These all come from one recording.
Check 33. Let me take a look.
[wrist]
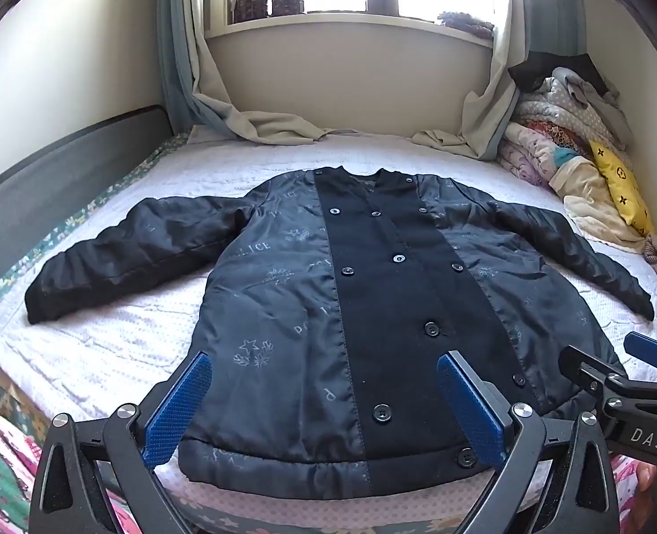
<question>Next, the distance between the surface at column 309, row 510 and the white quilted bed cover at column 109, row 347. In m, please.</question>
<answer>0.263 metres.</answer>
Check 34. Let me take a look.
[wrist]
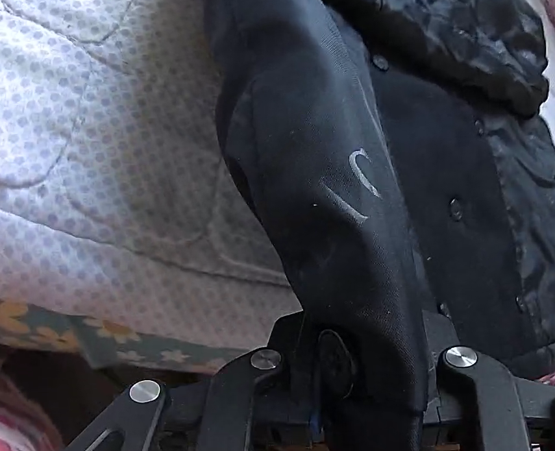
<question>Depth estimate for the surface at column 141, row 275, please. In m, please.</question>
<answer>0.160 metres.</answer>
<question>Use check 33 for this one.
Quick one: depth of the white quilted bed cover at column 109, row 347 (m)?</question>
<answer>0.224 metres.</answer>
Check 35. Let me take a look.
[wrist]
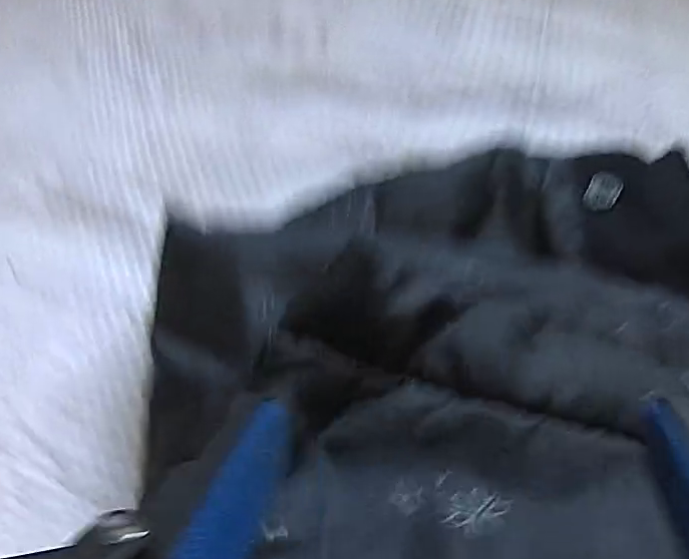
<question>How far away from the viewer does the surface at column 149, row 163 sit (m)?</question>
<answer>0.300 metres.</answer>
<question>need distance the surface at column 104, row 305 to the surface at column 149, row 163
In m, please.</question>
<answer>0.086 metres.</answer>
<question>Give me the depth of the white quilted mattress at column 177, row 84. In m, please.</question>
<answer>0.340 metres.</answer>
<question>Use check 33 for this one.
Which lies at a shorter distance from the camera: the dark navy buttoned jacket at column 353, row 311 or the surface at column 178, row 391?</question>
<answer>The surface at column 178, row 391.</answer>
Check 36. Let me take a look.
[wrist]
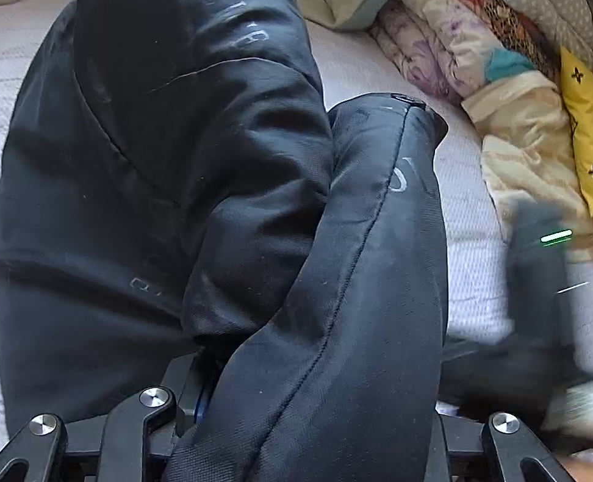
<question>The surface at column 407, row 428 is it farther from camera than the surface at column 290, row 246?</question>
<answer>No.</answer>
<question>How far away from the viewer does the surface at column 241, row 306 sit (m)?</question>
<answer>0.093 metres.</answer>
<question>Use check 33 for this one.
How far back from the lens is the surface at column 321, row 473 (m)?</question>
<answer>0.142 metres.</answer>
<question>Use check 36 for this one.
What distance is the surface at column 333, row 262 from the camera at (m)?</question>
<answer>0.083 metres.</answer>
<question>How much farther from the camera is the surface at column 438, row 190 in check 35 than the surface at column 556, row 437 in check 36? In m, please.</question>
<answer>0.144 metres.</answer>
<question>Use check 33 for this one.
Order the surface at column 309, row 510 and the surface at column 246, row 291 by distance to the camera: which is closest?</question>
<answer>The surface at column 309, row 510.</answer>
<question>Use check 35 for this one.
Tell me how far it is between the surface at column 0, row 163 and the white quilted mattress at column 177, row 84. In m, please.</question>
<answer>0.113 metres.</answer>
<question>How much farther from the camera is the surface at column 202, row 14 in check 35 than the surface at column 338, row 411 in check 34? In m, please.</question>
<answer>0.300 metres.</answer>
